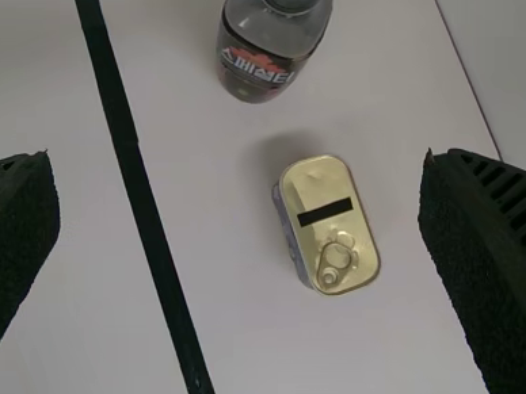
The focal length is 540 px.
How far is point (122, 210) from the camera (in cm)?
40.9
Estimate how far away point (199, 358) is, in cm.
39.4
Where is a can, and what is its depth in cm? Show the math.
Pixel: (332, 247)
Opposite edges: (303, 160), (346, 291)
Span in the image = sqrt((346 - 303)^2 + (291 - 160)^2) = 138 px
True span: about 9.9 cm
Distance = focal length * true span / span in the image = 540 * 9.9 / 138 = 38.7 cm
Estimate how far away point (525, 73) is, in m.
0.437
